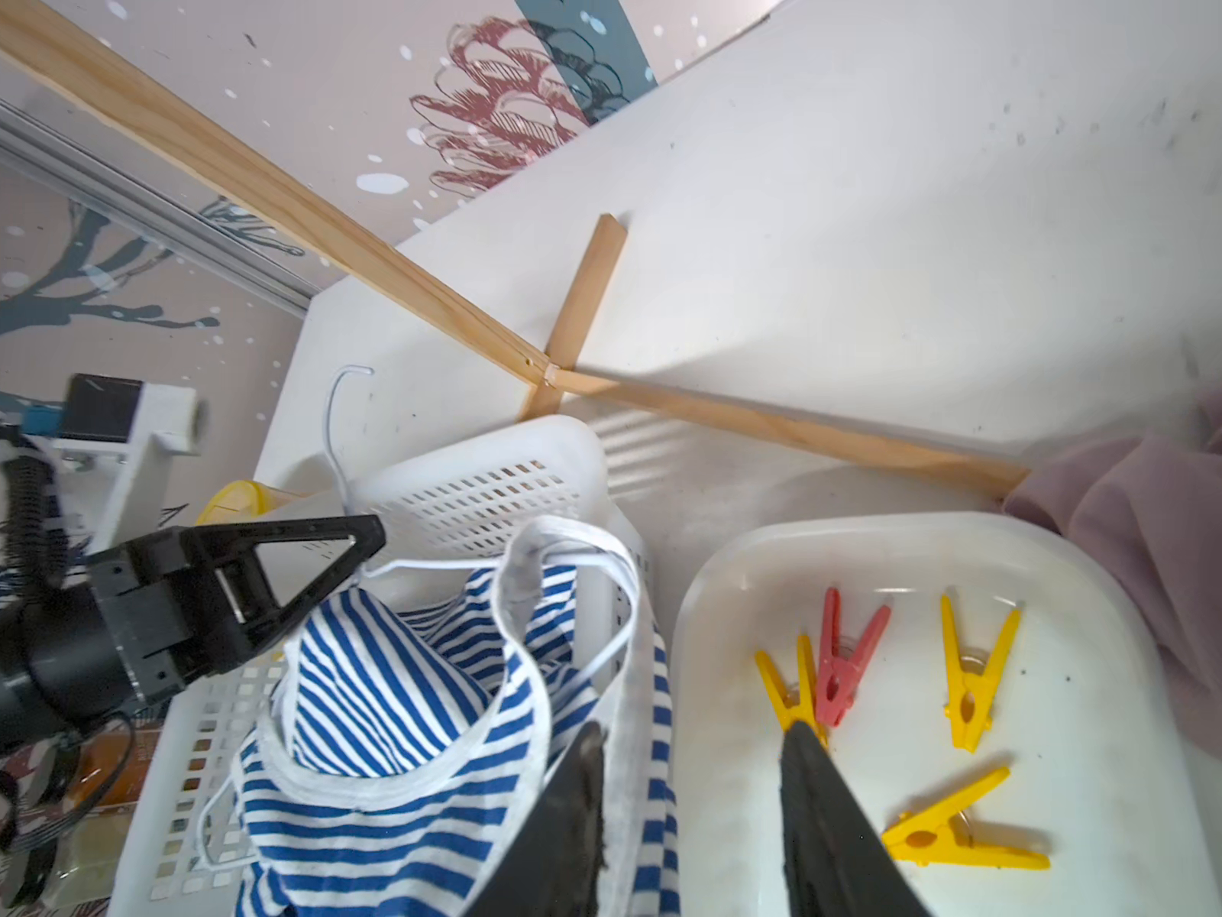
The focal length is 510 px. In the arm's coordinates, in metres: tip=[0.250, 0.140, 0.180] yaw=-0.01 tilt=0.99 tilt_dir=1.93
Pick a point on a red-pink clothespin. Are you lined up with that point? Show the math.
Red-pink clothespin: pixel (840, 673)
Going straight down, the gripper lands at: (871, 726)
Offset right in the image: about -0.008 m
Offset up in the image: about 0.020 m
Image right, in the arm's axes = (cos(yaw), sin(yaw)) = (cos(-0.01), sin(-0.01)) = (1.000, -0.010)
Image up, in the arm's axes = (-sin(yaw), cos(yaw)) = (0.010, 1.000)
Move = offset right * image right + offset up * image up = -0.008 * (1.000, -0.010) + 0.020 * (0.010, 1.000) = (-0.008, 0.020) m
Goal = tip + move = (0.250, 0.140) + (-0.008, 0.020) = (0.242, 0.160) m
Length of the move = sqrt((-0.008)^2 + 0.020^2) = 0.022 m
Lined up (within 0.02 m)? 0.022 >= 0.02, so no
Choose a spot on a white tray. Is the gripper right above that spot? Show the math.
White tray: pixel (1094, 800)
Going straight down, the gripper lands at: (871, 726)
Offset right in the image: about 0.076 m
Offset up in the image: about -0.020 m
Image right, in the arm's axes = (cos(yaw), sin(yaw)) = (cos(-0.01), sin(-0.01)) = (1.000, -0.010)
Image up, in the arm's axes = (-sin(yaw), cos(yaw)) = (0.010, 1.000)
Move = offset right * image right + offset up * image up = 0.076 * (1.000, -0.010) + (-0.020) * (0.010, 1.000) = (0.076, -0.021) m
Goal = tip + move = (0.250, 0.140) + (0.076, -0.021) = (0.326, 0.119) m
Length of the move = sqrt(0.076^2 + (-0.021)^2) = 0.079 m
Lined up (within 0.02 m)? 0.079 >= 0.02, so no
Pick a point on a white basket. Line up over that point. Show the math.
White basket: pixel (453, 498)
Going straight down, the gripper lands at: (871, 726)
Offset right in the image: about -0.204 m
Offset up in the image: about 0.108 m
Image right, in the arm's axes = (cos(yaw), sin(yaw)) = (cos(-0.01), sin(-0.01)) = (1.000, -0.010)
Image up, in the arm's axes = (-sin(yaw), cos(yaw)) = (0.010, 1.000)
Move = offset right * image right + offset up * image up = -0.204 * (1.000, -0.010) + 0.108 * (0.010, 1.000) = (-0.203, 0.110) m
Goal = tip + move = (0.250, 0.140) + (-0.203, 0.110) = (0.047, 0.250) m
Length of the move = sqrt((-0.203)^2 + 0.110^2) = 0.231 m
Lined up already (within 0.02 m)? 0.231 >= 0.02, so no
